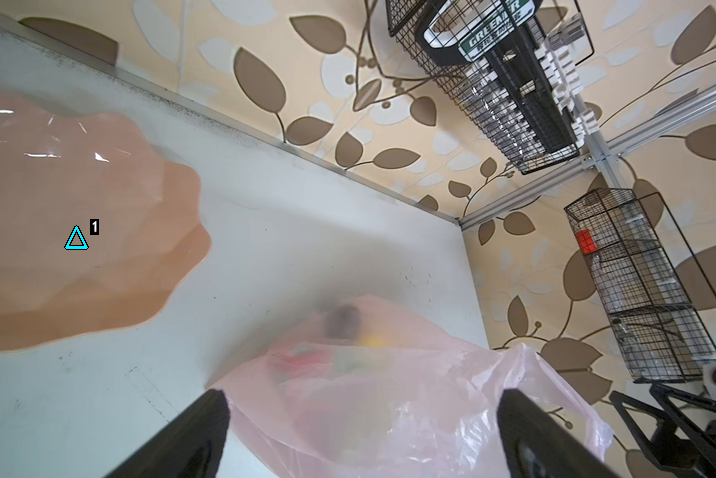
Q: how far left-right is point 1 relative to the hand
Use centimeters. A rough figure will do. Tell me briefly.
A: Estimate: 32 centimeters left.
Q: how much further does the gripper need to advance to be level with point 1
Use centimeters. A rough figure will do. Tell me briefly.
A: About 22 centimeters along the axis.
